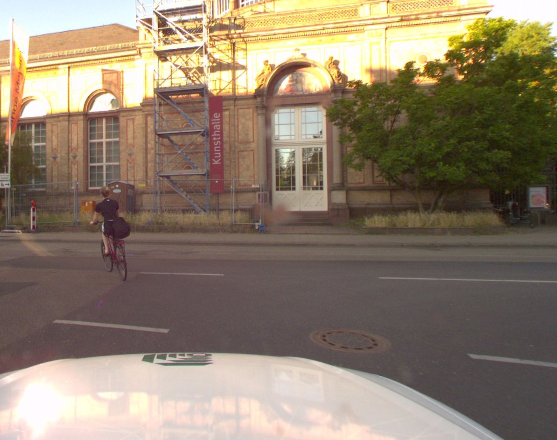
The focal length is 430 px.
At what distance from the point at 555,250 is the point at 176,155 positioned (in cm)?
1549

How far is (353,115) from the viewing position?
17.6 m

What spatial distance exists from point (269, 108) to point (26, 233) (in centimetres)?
1311

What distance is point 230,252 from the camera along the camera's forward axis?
42.3 ft

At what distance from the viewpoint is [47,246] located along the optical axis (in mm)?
13056

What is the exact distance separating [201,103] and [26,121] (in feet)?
37.5

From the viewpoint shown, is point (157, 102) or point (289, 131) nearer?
point (157, 102)

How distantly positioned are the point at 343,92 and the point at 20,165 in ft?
54.6

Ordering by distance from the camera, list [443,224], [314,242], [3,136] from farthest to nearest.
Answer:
[3,136], [443,224], [314,242]

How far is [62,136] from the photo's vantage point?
2286 cm

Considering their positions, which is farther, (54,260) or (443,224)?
(443,224)

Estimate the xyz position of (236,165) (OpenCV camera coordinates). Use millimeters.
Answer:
(-2256, -2735, 21922)

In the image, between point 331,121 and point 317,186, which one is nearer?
point 331,121

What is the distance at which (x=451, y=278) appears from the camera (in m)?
8.75

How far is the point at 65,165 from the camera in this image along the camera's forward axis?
23.0 m

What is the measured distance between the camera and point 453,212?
21.7m

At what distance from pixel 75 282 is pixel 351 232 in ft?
40.3

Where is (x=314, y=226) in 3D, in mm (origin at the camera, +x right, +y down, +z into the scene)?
(1442, 245, 20838)

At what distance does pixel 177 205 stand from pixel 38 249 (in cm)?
988

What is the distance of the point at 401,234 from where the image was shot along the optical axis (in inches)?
688

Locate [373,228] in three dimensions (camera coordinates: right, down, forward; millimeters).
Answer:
(3365, 277, 17669)

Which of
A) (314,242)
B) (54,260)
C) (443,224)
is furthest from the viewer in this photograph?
(443,224)

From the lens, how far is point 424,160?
676 inches
